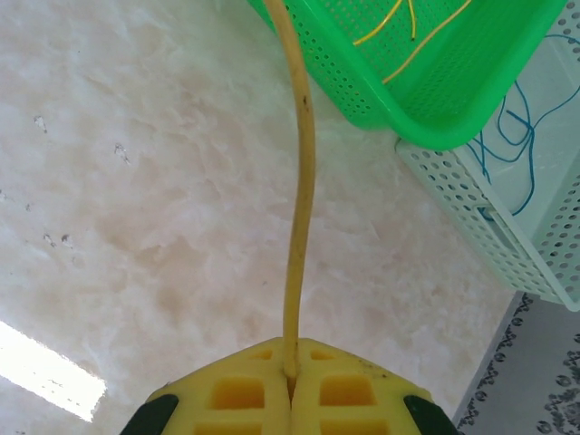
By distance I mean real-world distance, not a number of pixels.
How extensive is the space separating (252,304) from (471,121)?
0.23 meters

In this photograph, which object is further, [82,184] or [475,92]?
[475,92]

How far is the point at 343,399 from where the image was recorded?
0.07 meters

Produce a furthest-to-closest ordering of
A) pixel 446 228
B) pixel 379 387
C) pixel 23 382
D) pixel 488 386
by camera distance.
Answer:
pixel 488 386 → pixel 446 228 → pixel 23 382 → pixel 379 387

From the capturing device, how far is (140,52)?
0.26 metres

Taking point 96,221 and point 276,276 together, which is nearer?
point 96,221

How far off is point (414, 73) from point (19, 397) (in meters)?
0.43

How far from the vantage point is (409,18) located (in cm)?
36.8

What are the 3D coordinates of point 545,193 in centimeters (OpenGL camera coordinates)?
(34.0, 3.7, -47.1)

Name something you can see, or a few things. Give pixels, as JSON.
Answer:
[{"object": "yellow cable", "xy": [304, 155]}]

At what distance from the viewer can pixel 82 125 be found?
0.25 meters

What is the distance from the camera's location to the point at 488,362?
17.61 inches

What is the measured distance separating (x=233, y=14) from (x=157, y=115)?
0.11 meters

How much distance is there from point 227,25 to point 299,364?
0.29 m

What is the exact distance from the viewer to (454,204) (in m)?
0.36

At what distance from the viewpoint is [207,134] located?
0.28m

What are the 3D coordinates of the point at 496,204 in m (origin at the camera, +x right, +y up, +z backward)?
(0.180, 0.015, -0.309)

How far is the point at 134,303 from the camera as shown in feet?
0.86
